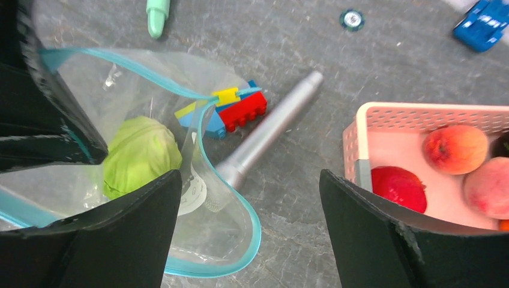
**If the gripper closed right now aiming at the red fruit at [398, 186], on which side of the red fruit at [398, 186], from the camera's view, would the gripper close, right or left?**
Left.

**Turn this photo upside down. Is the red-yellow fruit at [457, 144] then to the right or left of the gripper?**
Left.

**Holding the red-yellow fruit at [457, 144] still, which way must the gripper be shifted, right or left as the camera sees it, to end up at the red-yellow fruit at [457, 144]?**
Right.

